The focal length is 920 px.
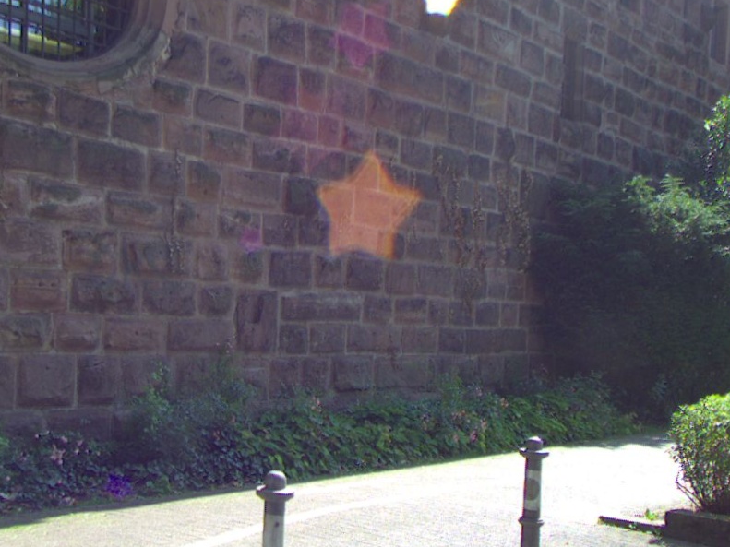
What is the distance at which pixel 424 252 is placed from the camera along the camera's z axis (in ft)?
41.1

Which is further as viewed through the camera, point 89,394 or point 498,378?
point 498,378

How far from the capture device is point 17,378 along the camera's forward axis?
760 centimetres

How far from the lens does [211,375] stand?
9169 mm

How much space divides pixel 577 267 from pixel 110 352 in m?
8.66

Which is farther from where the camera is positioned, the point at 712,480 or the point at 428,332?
the point at 428,332

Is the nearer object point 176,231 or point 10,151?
point 10,151

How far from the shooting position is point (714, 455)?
6684 millimetres

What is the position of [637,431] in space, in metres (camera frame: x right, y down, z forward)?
(3.62, 2.10, 13.35)

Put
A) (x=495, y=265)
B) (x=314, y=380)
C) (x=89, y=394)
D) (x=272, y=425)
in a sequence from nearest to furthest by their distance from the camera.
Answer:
1. (x=89, y=394)
2. (x=272, y=425)
3. (x=314, y=380)
4. (x=495, y=265)

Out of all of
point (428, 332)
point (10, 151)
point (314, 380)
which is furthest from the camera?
point (428, 332)

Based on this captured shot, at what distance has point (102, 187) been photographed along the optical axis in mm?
8379

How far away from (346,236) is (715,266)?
7.20 meters

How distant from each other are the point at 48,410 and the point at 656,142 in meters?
13.6

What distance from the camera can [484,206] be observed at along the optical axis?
44.9ft

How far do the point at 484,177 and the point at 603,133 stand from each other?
376cm

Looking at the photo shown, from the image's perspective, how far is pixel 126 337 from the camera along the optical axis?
27.9 ft

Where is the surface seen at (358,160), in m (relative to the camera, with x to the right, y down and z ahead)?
(-0.11, -1.29, 11.35)

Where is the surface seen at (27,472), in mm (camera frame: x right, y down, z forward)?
(-2542, 1448, 6548)

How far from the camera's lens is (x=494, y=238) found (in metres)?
14.0

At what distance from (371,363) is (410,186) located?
231 centimetres

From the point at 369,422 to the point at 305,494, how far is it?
2934 mm

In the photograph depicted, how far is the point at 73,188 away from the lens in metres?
8.06
